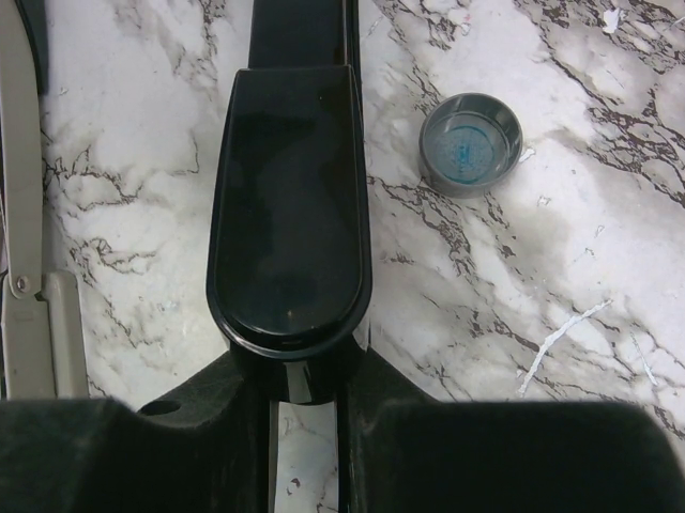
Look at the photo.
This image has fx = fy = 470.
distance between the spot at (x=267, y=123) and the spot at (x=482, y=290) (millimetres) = 93
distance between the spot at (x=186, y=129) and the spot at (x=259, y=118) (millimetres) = 75
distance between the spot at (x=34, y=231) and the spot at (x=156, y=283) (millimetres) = 46
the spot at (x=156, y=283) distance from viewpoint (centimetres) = 17.2
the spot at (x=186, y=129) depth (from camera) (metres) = 0.177
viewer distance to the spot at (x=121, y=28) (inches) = 7.3
